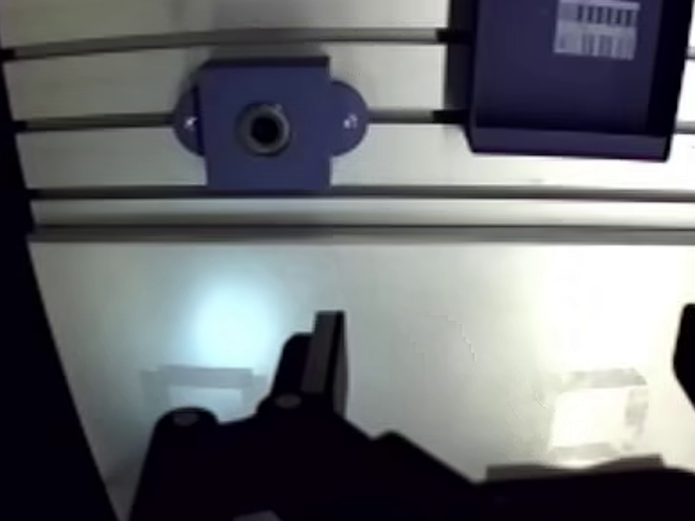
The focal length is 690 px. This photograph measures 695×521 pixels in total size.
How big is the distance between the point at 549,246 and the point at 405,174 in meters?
0.105

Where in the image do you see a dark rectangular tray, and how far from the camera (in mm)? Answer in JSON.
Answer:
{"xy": [534, 90], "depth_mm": 389}

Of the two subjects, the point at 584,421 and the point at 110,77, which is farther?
the point at 584,421

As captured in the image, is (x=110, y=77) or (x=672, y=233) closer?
(x=110, y=77)

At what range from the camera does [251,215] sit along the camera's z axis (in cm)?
44.7

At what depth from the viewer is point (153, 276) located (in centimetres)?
45.8

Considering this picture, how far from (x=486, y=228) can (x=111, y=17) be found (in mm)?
273

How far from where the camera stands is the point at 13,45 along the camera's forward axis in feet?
1.281

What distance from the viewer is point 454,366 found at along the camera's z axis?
19.21 inches

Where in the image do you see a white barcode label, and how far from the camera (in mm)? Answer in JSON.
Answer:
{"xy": [597, 24], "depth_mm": 366}

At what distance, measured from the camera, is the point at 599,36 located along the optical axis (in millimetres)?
370

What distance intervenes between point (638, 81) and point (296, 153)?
0.694ft

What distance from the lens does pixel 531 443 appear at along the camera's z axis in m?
0.524

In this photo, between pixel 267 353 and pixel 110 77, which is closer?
pixel 110 77

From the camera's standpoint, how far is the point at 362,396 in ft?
1.657

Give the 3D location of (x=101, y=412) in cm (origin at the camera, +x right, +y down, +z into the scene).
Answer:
(-20.0, 12.3, 52.4)

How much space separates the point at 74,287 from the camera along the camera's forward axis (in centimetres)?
46.4

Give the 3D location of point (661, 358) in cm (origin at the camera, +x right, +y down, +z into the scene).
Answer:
(23.7, 7.6, 47.9)

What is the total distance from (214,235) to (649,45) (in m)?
0.300

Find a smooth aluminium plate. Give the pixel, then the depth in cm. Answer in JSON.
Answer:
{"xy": [409, 289], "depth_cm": 45.7}
